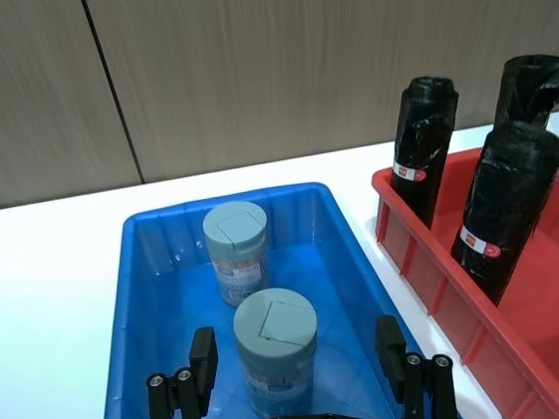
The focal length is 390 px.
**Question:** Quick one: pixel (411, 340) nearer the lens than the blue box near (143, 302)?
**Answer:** yes

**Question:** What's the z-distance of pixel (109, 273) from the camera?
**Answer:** ~14.8 in

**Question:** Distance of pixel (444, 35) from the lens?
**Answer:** ~18.6 in

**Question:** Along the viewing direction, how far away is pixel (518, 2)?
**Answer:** ~18.5 in

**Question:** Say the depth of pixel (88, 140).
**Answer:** ~17.4 in

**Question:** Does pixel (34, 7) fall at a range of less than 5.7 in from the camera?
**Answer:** no

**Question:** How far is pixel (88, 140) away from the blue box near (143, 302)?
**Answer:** ~9.4 in

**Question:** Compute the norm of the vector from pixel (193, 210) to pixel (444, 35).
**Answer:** ~14.7 in

